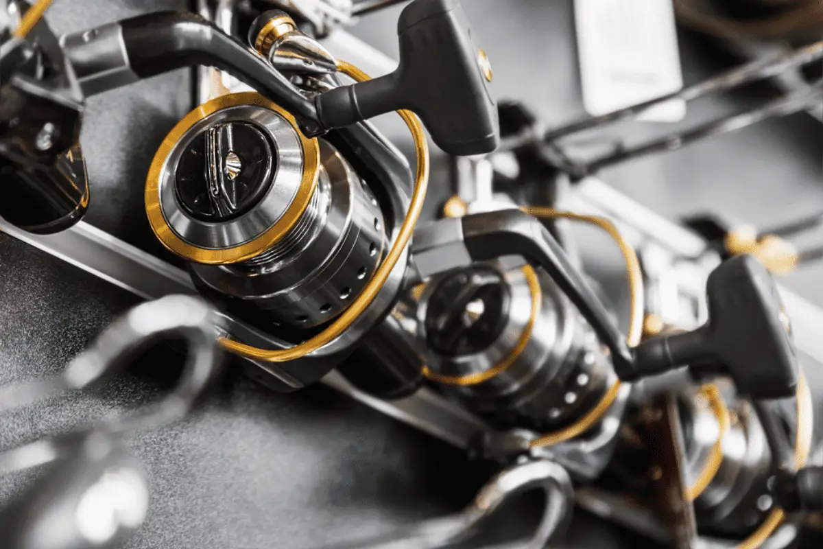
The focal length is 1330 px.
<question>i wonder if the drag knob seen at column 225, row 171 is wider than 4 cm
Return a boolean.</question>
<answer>false</answer>
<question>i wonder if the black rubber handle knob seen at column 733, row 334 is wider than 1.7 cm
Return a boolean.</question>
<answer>true</answer>
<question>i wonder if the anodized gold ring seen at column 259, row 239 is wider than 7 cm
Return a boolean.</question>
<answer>false</answer>
